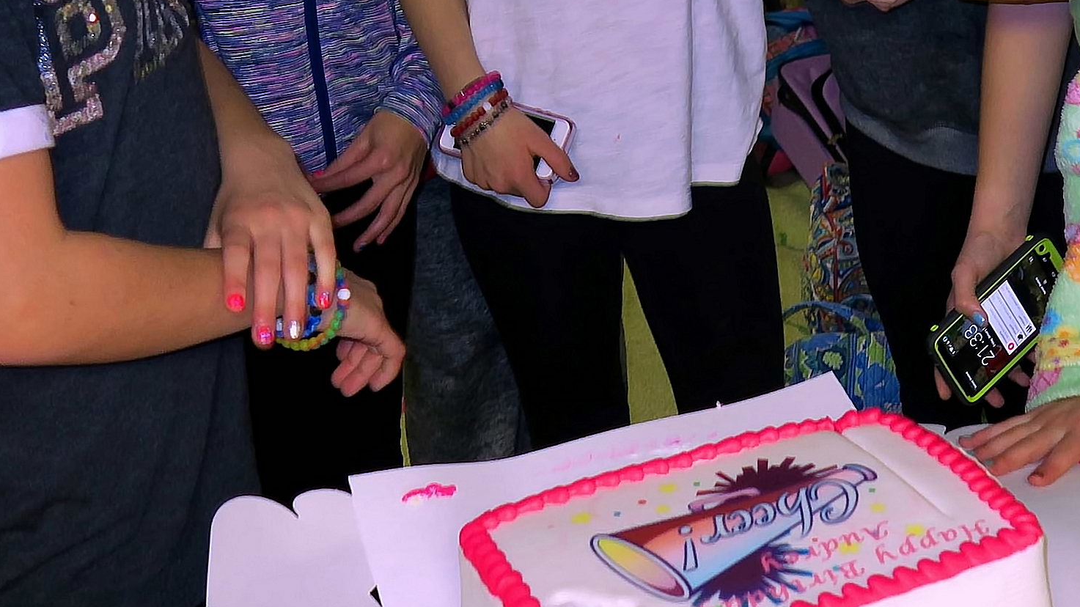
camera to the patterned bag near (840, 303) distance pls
224 centimeters
